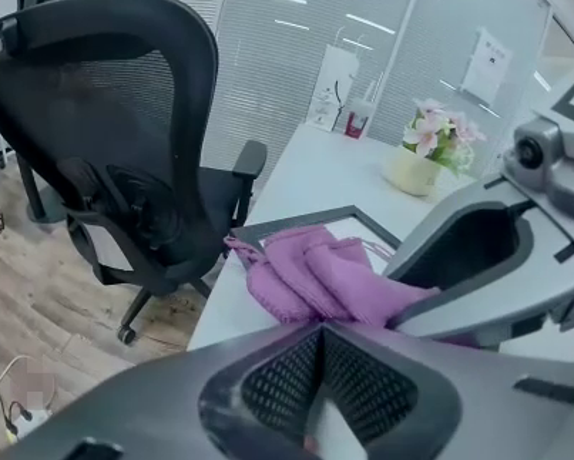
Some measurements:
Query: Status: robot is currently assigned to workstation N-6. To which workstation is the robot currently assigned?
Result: The robot is currently assigned to workstation N-6.
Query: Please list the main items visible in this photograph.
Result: Chair, desk, purple cloth, potted flowers, white bag, red cup, gripper
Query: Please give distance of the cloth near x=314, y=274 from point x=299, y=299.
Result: 0.014 m
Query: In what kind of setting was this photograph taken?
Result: An office
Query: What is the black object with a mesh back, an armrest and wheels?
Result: It is an office chair.
